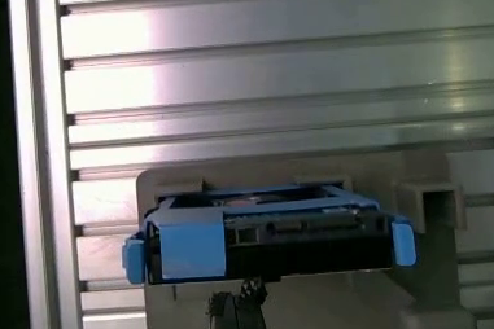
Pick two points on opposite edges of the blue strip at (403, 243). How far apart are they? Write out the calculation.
Actual size ≈ 1.8 cm
Endpoints: (401, 220), (406, 266)
Size in pixels = √((406 - 401)² + (266 - 220)²) = 46 px
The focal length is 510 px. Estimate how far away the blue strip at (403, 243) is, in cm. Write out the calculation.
Depth = focal length · actual size / size in pixels = 510 · 1.8 / 46 = 20.0 cm
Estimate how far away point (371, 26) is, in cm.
36.4
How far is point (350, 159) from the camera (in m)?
0.358
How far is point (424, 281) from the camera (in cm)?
35.4
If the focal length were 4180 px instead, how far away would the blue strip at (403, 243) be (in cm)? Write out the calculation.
Depth = focal length · actual size / size in pixels = 4180 · 1.8 / 46 = 163.6 cm
